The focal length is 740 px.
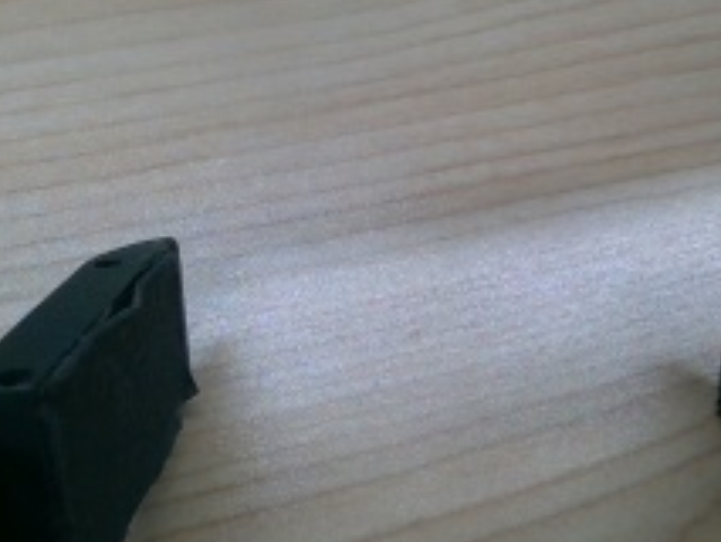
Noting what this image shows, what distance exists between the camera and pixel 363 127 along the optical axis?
0.414 ft

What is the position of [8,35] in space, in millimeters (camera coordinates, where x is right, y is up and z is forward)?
(-66, 44, 137)

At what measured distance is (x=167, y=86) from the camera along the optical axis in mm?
131

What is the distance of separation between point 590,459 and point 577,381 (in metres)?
0.011

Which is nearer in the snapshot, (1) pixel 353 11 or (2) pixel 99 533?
(2) pixel 99 533

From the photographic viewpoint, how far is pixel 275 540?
9.7cm

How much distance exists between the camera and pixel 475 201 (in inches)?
4.68

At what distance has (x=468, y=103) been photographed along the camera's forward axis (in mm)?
128

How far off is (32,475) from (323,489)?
44 mm

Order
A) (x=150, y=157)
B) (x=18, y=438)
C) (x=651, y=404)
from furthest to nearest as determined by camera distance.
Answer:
(x=150, y=157), (x=651, y=404), (x=18, y=438)

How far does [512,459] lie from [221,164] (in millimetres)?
66

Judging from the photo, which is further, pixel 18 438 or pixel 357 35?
pixel 357 35

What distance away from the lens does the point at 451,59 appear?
0.132 m

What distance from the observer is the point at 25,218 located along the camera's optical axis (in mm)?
120

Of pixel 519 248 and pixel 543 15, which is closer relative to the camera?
pixel 519 248

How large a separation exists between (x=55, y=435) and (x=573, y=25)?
115mm

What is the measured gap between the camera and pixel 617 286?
112mm

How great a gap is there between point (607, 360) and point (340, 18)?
0.079 meters

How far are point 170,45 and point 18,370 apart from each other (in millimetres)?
87

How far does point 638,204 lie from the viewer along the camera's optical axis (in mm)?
118

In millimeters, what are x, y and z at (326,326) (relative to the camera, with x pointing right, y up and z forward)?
(-5, -8, 110)

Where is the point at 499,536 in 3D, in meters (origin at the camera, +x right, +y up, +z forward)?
(0.018, -0.034, 0.096)

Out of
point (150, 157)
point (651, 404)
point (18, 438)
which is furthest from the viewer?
point (150, 157)
